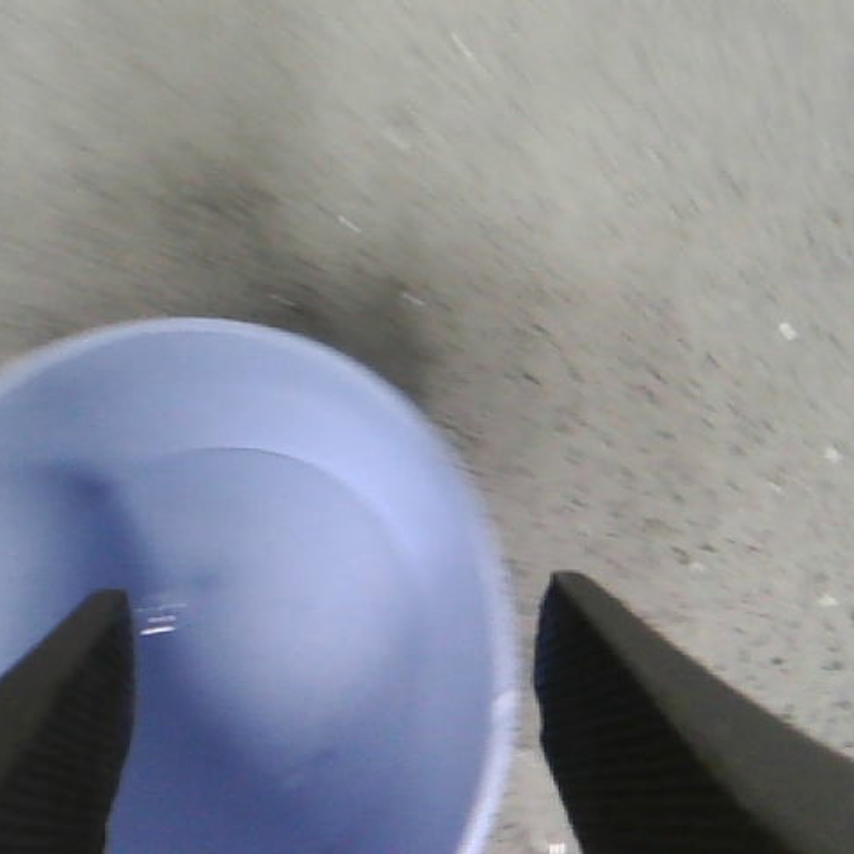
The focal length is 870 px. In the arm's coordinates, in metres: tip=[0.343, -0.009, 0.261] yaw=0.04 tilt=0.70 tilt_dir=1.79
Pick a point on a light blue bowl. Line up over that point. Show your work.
Light blue bowl: pixel (219, 470)
Going straight down, the gripper lands at: (410, 671)
Gap right in the picture ≈ -0.050 m
Gap up in the picture ≈ 0.055 m
Picture right, in the arm's axes = (cos(yaw), sin(yaw)) = (cos(0.04), sin(0.04)) = (0.999, 0.040)
Picture up, in the arm's axes = (-sin(yaw), cos(yaw)) = (-0.040, 0.999)
Move = gap right × picture right + gap up × picture up = -0.050 × (0.999, 0.040) + 0.055 × (-0.040, 0.999) = (-0.052, 0.053) m
Target = tip + move = (0.343, -0.009) + (-0.052, 0.053) = (0.291, 0.044) m
Distance to move = √((-0.052)² + 0.053²) = 0.074 m
Lined up before the move (within 0.02 m)? 0.074 ≥ 0.02, so no
